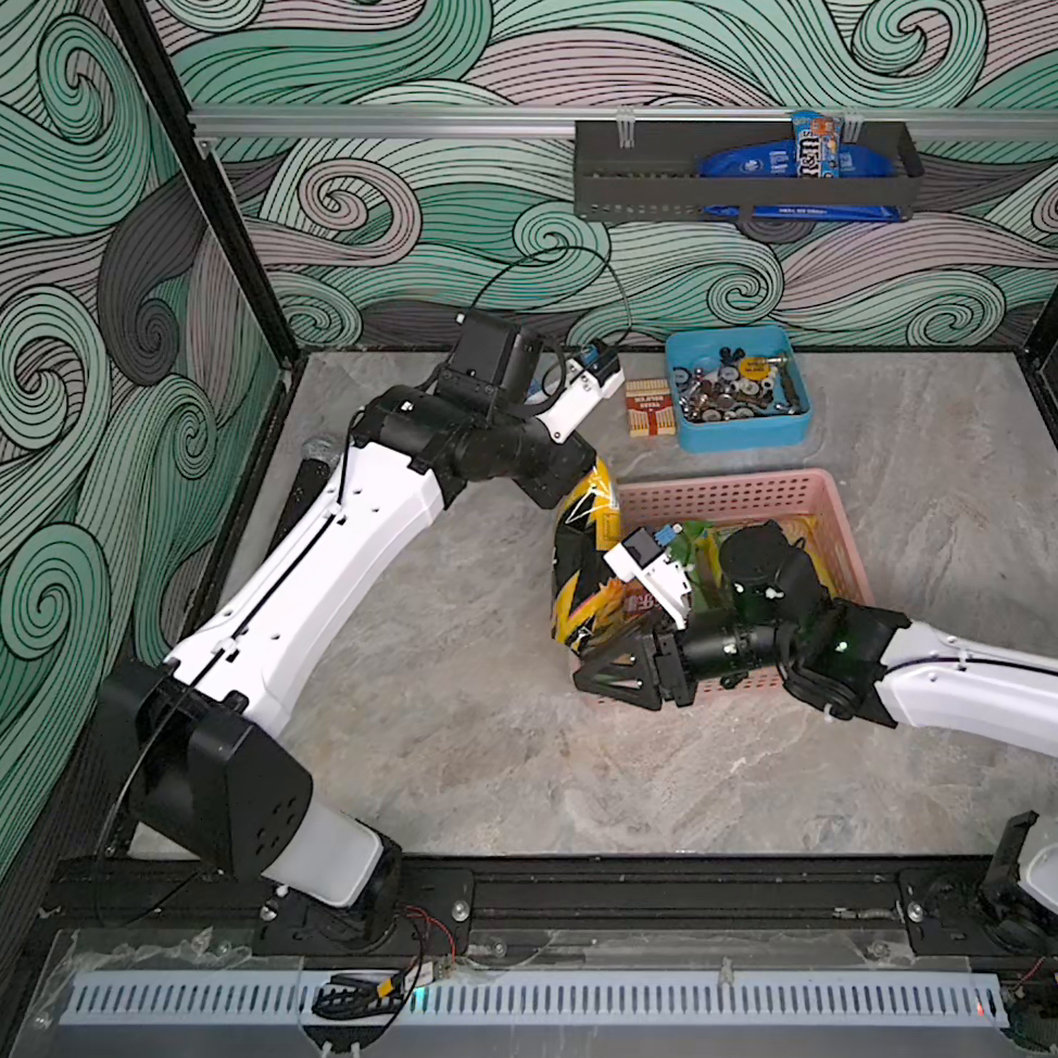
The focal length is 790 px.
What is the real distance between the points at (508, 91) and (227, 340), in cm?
52.8
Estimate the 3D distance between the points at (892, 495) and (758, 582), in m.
0.543
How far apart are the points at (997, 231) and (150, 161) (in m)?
1.107
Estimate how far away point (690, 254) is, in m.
1.145
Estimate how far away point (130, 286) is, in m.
0.896
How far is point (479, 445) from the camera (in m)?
0.558
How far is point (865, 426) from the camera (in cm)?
114.4
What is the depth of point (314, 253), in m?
1.165
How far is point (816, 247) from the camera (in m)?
1.144
